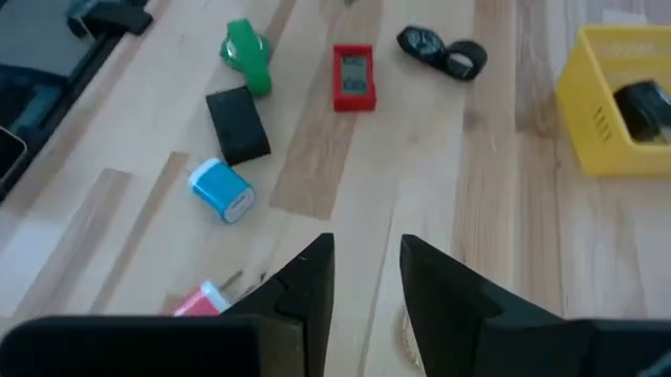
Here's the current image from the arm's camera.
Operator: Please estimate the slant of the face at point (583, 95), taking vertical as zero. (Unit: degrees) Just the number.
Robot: 15
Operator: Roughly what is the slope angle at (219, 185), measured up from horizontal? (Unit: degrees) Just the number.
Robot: 5
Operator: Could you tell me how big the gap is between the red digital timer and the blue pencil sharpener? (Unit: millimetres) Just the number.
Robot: 97
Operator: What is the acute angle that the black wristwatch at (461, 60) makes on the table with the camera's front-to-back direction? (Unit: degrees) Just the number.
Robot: 56
